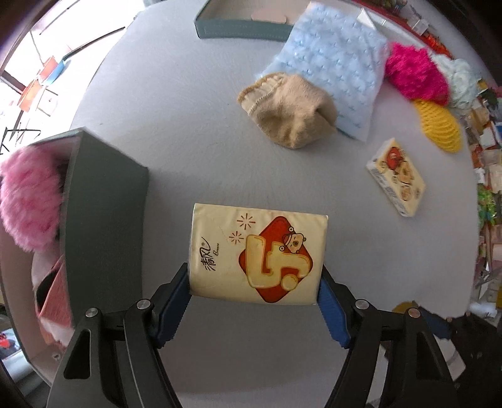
Where would you grab the pale blue quilted cushion at pixel (342, 60), its left or right side, to pull it out toward the nearest side edge of the image? -> Right
If I pad the canvas so the pale blue quilted cushion at pixel (342, 60) ends up centred, which side needs the extra padding, right or left? -> Right
